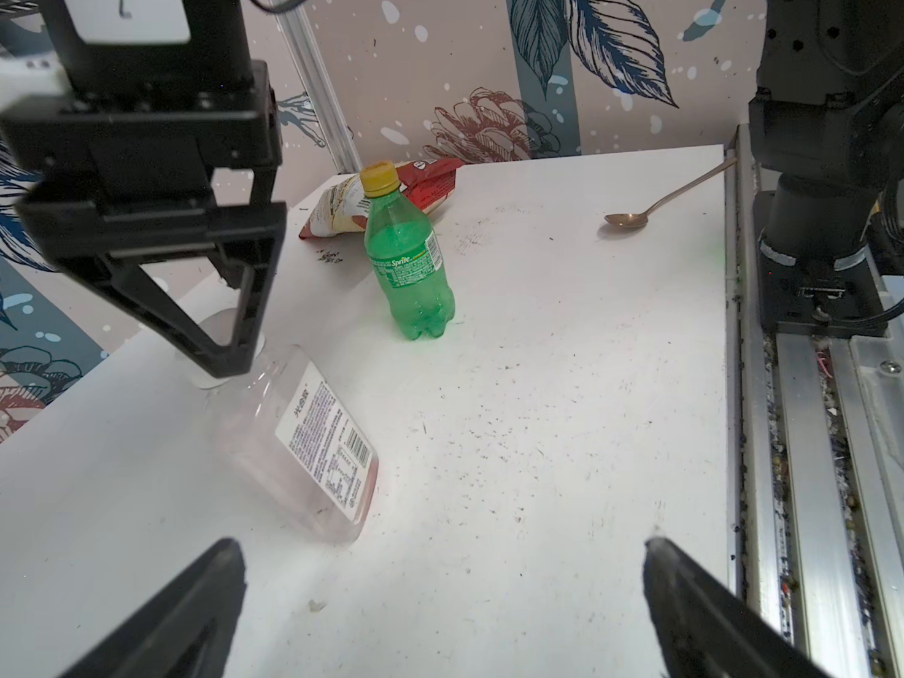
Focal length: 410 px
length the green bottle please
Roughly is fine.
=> Around 159 millimetres
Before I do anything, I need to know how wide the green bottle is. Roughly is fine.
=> Around 60 millimetres
